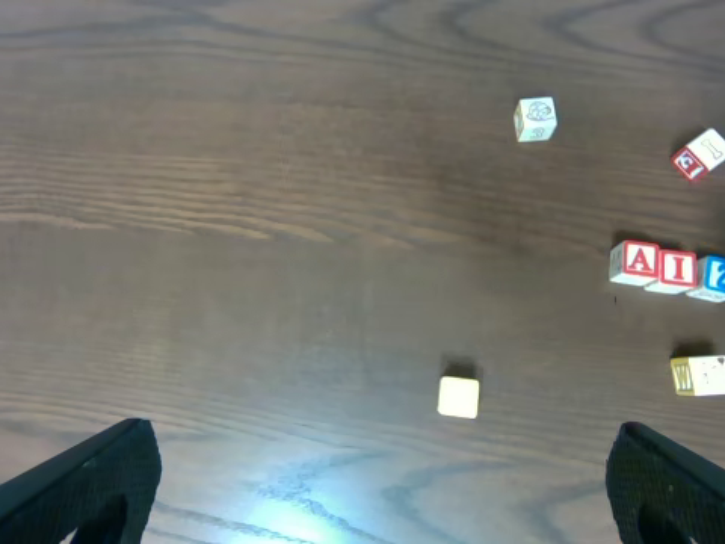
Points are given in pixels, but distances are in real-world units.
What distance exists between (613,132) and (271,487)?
0.452m

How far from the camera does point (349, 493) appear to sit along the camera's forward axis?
0.411m

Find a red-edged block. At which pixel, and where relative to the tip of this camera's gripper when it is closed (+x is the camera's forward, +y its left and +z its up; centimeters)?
[703,156], offset (32.2, -29.7, 13.5)

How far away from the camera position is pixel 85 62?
1.765ft

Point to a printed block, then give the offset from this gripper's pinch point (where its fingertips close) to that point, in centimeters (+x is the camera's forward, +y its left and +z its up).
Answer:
[703, 375], offset (28.0, -26.7, -4.8)

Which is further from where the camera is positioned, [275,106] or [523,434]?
[275,106]

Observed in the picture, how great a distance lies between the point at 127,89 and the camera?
525mm

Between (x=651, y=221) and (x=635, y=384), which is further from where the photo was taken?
(x=651, y=221)

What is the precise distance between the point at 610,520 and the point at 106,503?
42.3 centimetres

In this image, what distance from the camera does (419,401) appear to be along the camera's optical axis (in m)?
0.422

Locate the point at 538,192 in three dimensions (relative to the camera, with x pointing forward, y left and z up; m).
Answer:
(0.455, -0.165, 0.074)

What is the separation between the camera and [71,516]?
0.072 metres

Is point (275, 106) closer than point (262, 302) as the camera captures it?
No

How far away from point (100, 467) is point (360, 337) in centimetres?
36.5

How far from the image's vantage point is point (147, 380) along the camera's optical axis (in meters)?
0.450

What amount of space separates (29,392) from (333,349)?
0.284 metres

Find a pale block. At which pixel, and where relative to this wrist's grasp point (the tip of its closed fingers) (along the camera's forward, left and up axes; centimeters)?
(536,118), offset (34.4, -15.6, 17.3)

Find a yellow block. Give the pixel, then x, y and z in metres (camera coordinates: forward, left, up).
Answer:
(458, 396), at (0.391, -0.077, -0.100)

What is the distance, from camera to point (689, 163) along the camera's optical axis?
43.2 centimetres

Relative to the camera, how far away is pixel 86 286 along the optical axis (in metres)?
0.477

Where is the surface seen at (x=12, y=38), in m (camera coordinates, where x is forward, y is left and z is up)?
(0.556, 0.390, 0.261)
